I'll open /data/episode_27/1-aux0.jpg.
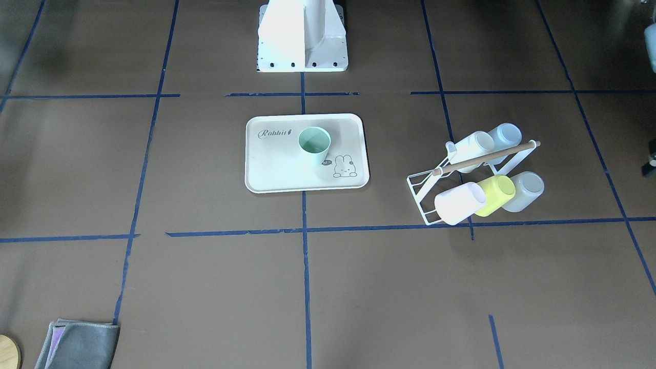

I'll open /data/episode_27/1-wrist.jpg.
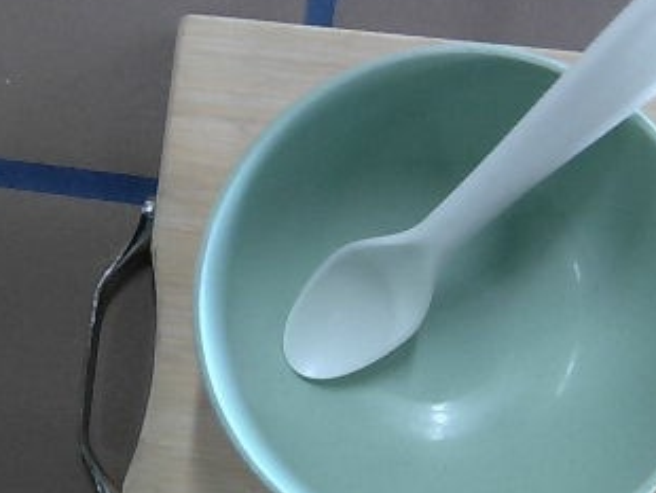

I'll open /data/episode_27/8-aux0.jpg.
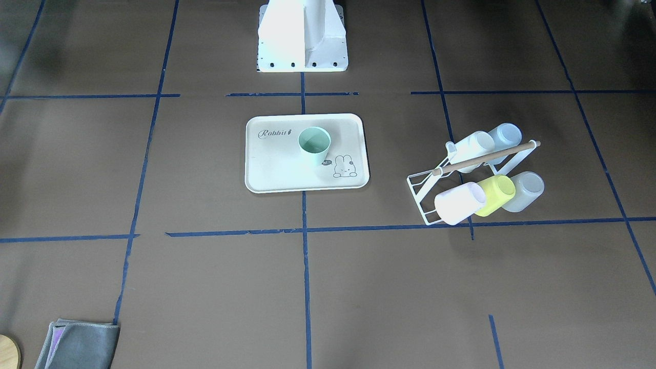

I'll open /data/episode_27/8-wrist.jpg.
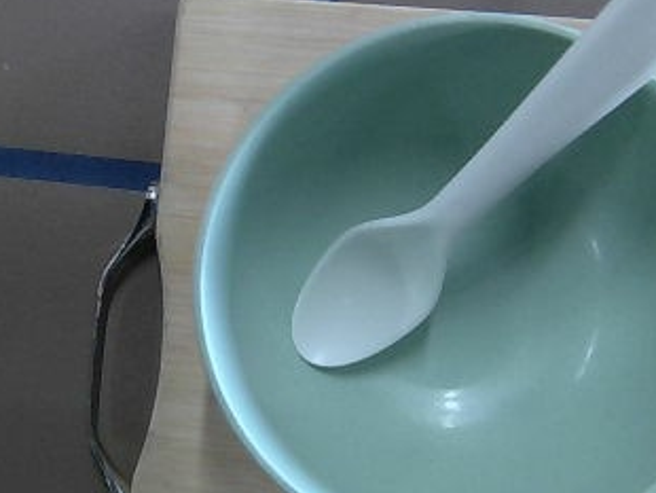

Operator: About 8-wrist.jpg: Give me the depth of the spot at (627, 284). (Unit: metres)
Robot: Around 0.281 m.
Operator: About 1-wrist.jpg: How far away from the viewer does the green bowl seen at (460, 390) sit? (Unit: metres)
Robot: Around 0.306 m.
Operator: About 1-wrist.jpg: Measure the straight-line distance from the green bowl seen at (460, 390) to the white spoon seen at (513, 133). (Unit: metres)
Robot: Around 0.085 m.
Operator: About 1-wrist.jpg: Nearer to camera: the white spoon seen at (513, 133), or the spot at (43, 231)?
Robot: The white spoon seen at (513, 133).
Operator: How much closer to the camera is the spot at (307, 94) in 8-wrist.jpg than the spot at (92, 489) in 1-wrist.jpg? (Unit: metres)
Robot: 0.076 m.
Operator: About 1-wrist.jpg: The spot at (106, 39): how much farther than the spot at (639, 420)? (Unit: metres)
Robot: Around 0.076 m.
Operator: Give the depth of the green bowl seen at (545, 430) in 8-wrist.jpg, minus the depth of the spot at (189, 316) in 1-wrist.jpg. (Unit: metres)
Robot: -0.044 m.
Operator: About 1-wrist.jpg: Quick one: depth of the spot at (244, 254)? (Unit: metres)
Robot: Around 0.276 m.
